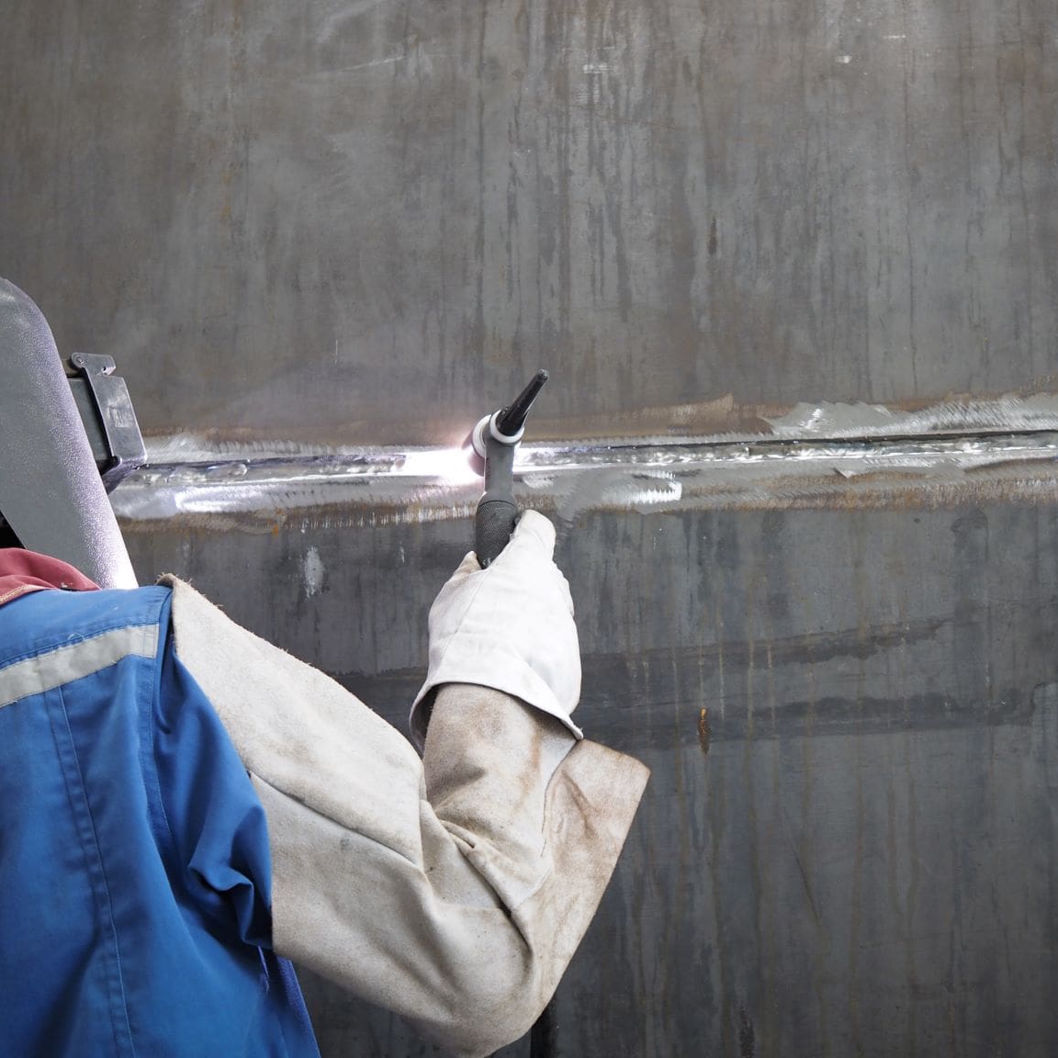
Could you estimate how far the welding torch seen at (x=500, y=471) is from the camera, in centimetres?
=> 143.2 centimetres
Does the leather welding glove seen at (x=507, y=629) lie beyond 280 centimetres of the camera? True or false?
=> False
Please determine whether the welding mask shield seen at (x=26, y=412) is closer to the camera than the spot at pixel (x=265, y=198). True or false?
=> True
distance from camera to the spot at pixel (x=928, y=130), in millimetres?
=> 1547 millimetres
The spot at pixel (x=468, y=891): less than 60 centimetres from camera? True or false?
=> False
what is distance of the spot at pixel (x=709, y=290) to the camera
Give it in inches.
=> 61.1 inches
